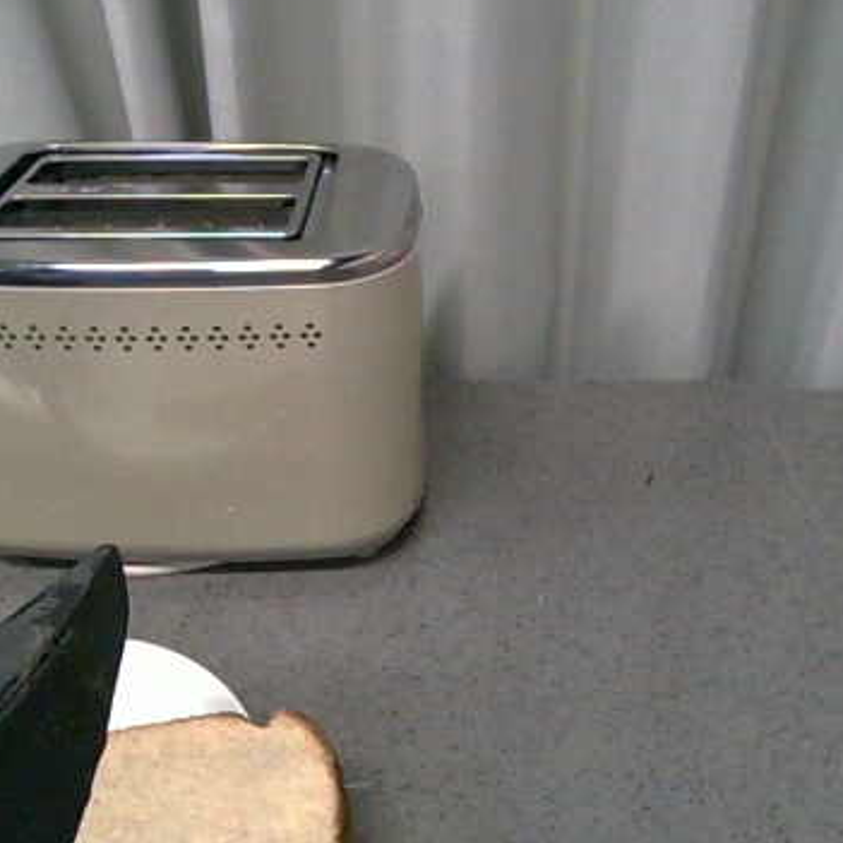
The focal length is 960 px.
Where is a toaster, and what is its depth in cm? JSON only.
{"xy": [157, 335], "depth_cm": 41.2}
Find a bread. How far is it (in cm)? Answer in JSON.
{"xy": [214, 820], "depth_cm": 34.5}
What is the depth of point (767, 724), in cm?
41.4
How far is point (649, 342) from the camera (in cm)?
66.1
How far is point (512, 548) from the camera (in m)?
0.512
